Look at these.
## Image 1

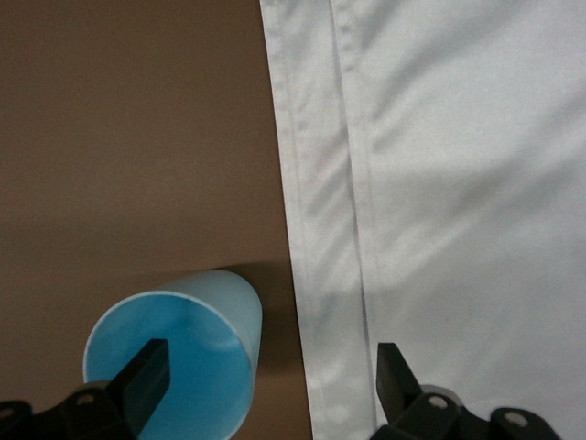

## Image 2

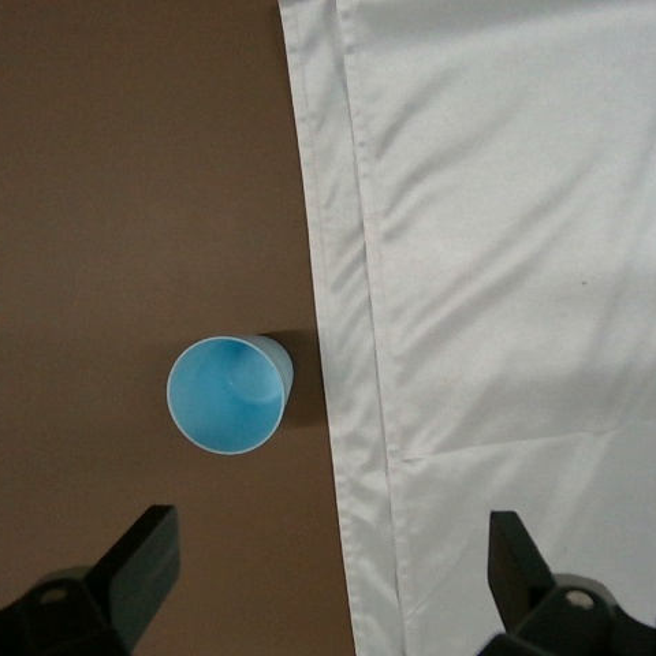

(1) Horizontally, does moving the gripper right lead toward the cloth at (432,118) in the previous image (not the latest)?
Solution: yes
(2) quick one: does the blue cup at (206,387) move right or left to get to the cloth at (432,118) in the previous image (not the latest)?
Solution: right
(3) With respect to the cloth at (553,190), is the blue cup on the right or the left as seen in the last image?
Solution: left
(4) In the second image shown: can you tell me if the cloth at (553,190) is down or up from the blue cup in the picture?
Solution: up
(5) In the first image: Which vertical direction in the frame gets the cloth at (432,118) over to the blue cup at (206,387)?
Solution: down
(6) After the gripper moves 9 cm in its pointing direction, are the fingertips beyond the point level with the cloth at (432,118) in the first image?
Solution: yes
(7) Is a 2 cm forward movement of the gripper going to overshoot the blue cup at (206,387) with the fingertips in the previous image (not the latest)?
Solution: no
